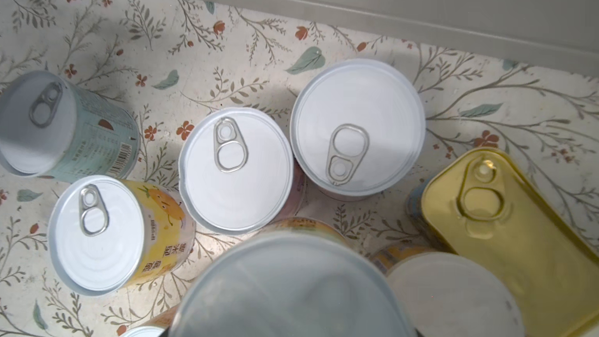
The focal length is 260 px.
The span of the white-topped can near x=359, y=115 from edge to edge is 7.5 cm.
